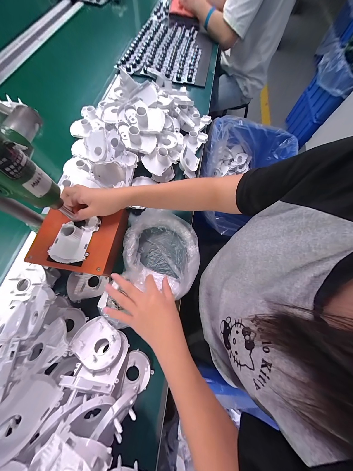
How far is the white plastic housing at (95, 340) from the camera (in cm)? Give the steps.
Opposite edges: (80, 362), (114, 328)
Actual size ≈ 8.9 cm
Size in pixels = √((114 − 80)² + (362 − 328)²) = 48 px
Focal length ≈ 150 px
Distance from the camera = focal length × actual size / size in pixels = 150 × 8.9 / 48 = 27.8 cm
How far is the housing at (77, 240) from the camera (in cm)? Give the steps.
Opposite edges: (94, 216), (66, 264)
Actual size ≈ 10.5 cm
Size in pixels = √((94 − 66)² + (264 − 216)²) = 56 px
Distance from the camera = focal length × actual size / size in pixels = 150 × 10.5 / 56 = 28.1 cm
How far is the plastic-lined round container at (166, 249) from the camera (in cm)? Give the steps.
Opposite edges: (174, 214), (174, 298)
Actual size ≈ 19.5 cm
Size in pixels = 298 − 214 = 84 px
Distance from the camera = focal length × actual size / size in pixels = 150 × 19.5 / 84 = 34.8 cm
